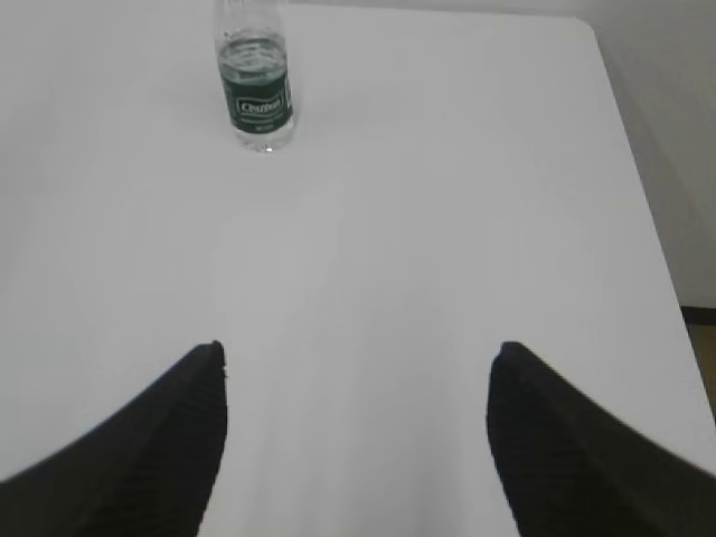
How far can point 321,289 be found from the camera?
0.430 meters

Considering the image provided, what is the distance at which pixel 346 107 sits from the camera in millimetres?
562

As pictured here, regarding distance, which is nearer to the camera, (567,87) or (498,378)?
(498,378)

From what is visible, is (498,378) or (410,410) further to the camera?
(410,410)

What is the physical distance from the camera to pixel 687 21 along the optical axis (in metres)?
0.653

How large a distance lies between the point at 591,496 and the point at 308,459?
30.5cm

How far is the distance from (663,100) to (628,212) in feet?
1.147

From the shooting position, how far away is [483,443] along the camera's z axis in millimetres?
363

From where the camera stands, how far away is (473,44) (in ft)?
2.071

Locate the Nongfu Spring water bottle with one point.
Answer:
(255, 94)

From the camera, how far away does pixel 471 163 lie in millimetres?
517

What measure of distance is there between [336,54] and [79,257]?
0.344 meters

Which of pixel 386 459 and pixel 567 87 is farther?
pixel 567 87

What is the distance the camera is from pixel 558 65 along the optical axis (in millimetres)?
610

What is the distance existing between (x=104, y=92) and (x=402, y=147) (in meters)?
0.306

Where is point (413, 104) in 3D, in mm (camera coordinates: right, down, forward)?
(55, -148, 567)

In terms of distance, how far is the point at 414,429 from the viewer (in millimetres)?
367

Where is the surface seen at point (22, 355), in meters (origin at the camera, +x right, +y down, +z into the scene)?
(-0.238, 0.075, 0.390)
